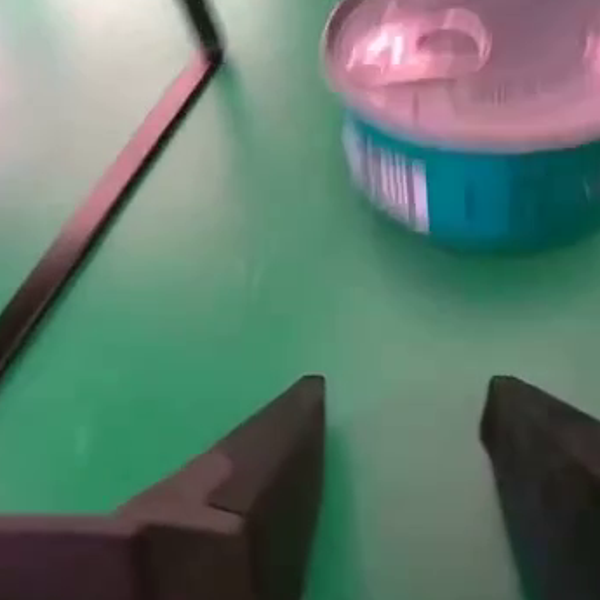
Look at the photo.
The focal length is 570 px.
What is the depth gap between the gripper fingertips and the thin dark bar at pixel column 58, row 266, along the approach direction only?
About 1.7 in.
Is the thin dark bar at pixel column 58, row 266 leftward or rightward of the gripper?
The answer is left.
